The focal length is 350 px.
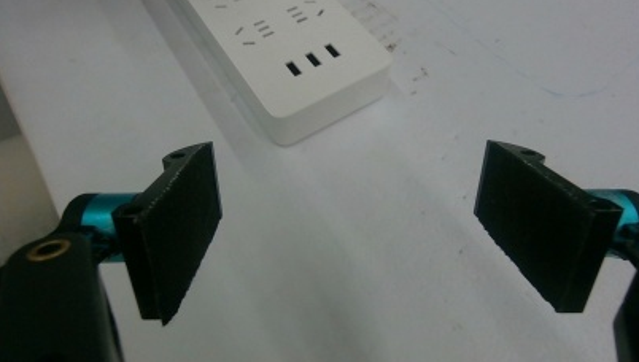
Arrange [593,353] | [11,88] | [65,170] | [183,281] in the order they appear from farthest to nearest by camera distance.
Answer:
[11,88] > [65,170] > [593,353] > [183,281]

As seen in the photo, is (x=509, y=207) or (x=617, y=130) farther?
(x=617, y=130)

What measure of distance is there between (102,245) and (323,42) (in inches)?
7.00

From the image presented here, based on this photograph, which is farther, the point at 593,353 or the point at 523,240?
the point at 593,353

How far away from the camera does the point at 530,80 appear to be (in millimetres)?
239

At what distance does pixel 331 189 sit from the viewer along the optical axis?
20.1 centimetres

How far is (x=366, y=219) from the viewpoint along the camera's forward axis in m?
0.19

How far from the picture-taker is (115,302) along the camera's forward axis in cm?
17.2

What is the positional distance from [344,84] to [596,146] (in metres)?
0.16

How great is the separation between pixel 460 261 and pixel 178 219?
5.83 inches

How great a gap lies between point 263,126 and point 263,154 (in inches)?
0.85

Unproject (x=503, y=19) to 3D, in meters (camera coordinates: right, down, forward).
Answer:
(0.144, -0.127, 0.268)

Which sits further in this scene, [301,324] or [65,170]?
[65,170]

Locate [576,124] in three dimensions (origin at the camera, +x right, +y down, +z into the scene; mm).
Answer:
(166, -36, 221)

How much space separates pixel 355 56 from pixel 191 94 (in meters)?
0.11

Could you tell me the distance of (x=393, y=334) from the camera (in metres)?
0.17

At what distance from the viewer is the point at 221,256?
18.3 centimetres

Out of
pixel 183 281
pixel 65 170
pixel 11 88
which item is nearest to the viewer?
pixel 183 281

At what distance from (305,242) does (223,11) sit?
162mm

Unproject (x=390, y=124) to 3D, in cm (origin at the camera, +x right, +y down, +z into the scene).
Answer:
(4.6, -3.6, 22.2)

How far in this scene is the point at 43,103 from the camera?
0.23 meters

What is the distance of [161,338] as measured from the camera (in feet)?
0.54

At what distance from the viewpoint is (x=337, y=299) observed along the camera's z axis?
172 mm
